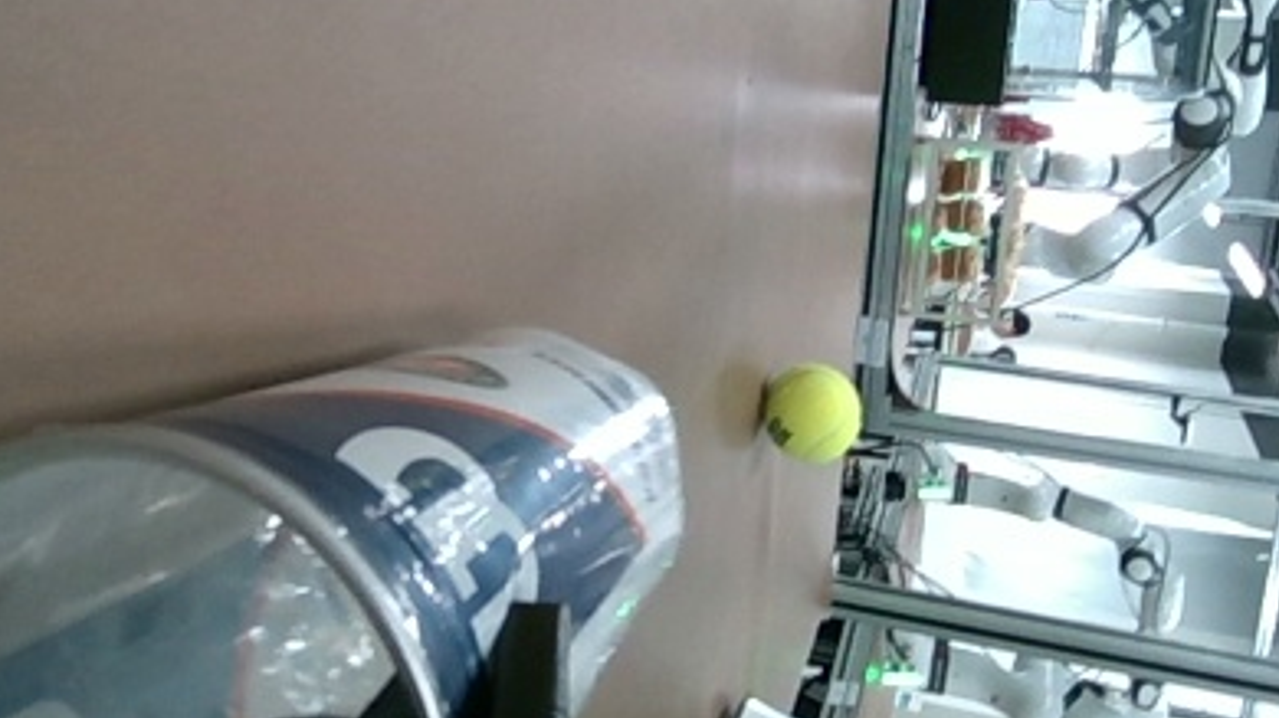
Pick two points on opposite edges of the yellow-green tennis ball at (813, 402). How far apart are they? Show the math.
Real size ≈ 6.5 cm
Edge pixels: (813, 365), (813, 460)
Size in pixels = 460 - 365 = 95 px
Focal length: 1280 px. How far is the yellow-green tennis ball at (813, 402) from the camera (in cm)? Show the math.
Distance = focal length × real size / size in pixels = 1280 × 6.5 / 95 = 87.6 cm
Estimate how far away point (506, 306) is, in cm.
38.4
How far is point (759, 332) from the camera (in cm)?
83.7
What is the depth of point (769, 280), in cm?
84.3
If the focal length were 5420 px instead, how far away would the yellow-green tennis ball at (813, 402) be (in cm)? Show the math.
Distance = focal length × real size / size in pixels = 5420 × 6.5 / 95 = 370.8 cm
